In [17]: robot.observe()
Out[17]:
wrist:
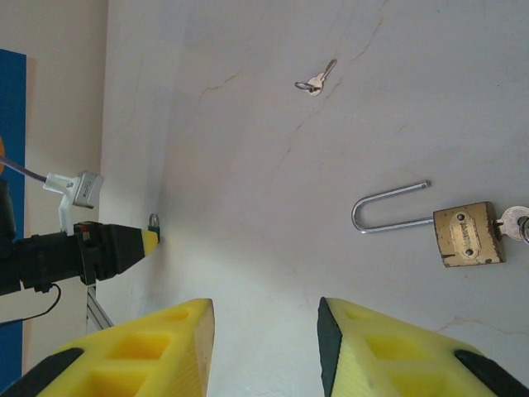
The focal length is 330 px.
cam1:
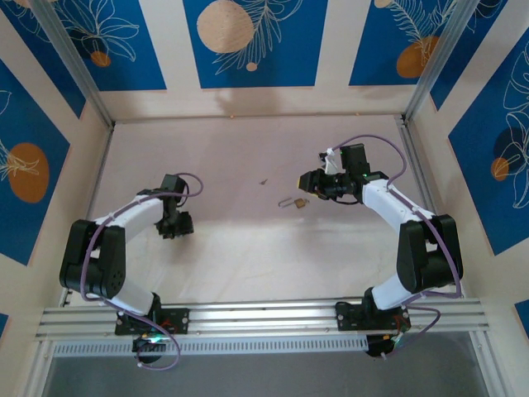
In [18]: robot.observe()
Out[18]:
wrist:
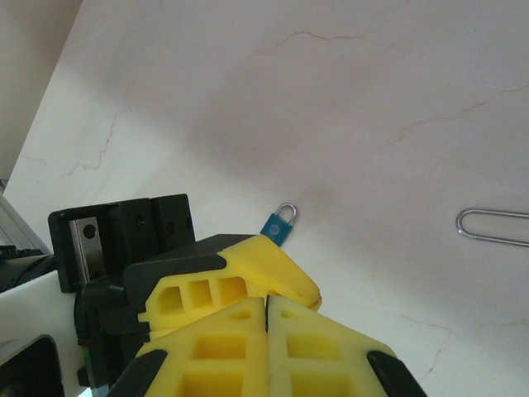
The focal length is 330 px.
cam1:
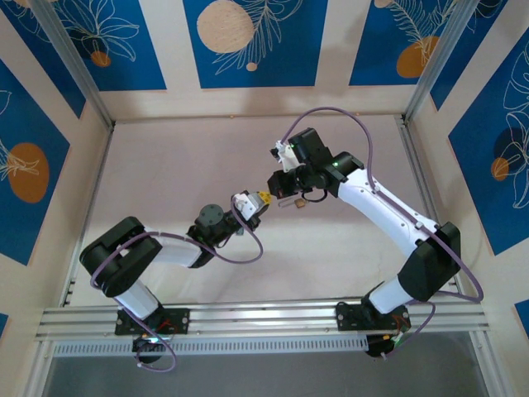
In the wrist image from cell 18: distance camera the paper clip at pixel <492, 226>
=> 0.244 m
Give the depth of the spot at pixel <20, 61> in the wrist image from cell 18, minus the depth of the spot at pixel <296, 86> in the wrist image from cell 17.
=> 0.277 m
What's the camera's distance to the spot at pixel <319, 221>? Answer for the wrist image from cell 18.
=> 0.305 m
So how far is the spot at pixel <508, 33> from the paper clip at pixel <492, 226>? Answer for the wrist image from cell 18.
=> 0.152 m
